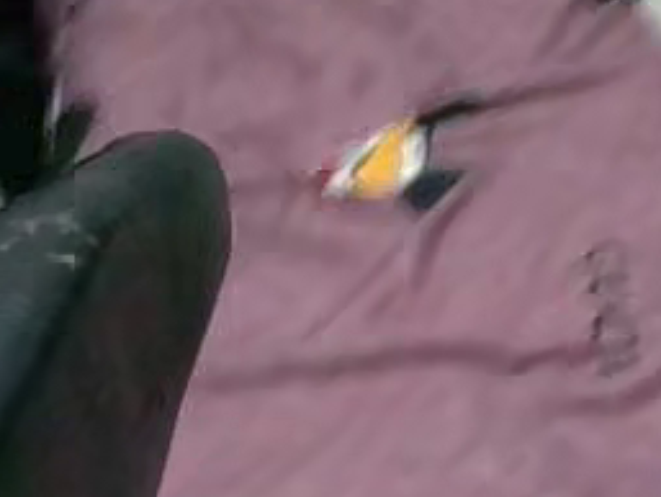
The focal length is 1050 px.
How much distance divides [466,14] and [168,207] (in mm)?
756

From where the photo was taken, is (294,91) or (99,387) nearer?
(99,387)

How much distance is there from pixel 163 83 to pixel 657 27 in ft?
1.273

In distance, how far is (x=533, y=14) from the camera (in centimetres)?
79.8

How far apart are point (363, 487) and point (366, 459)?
0.68 inches

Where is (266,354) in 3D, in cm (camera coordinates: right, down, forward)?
(-3.2, 5.5, 58.4)

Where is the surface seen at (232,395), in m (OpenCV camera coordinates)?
(-0.048, 0.074, 0.567)

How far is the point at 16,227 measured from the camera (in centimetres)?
7.8

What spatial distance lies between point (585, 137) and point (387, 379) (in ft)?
0.744

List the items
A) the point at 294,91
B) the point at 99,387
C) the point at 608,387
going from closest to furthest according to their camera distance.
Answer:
1. the point at 99,387
2. the point at 608,387
3. the point at 294,91

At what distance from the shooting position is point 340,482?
509mm

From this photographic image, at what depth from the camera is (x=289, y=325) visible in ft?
1.962

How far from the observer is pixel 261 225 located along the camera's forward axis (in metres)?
0.671

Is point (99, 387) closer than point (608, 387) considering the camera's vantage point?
Yes

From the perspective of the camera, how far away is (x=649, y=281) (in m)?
0.563

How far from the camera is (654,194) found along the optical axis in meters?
0.614

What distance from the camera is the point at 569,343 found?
0.543 meters

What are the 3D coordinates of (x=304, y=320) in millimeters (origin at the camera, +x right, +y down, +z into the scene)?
(-12, 39, 599)

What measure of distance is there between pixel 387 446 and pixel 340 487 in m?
0.031

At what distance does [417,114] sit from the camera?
723 millimetres

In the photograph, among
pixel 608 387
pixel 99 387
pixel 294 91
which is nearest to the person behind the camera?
pixel 99 387

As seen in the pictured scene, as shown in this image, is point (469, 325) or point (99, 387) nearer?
point (99, 387)

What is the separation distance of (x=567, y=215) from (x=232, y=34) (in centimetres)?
35.4
